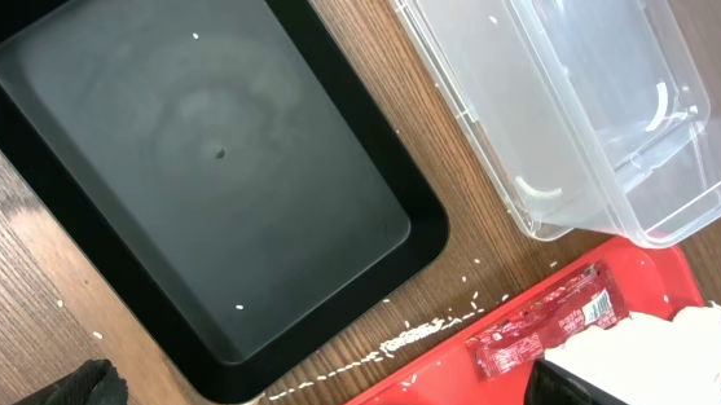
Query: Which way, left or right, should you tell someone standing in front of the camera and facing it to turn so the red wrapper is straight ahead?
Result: Left
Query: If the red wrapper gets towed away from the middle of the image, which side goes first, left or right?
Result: Right
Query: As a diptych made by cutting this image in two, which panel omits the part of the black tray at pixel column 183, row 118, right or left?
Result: Right
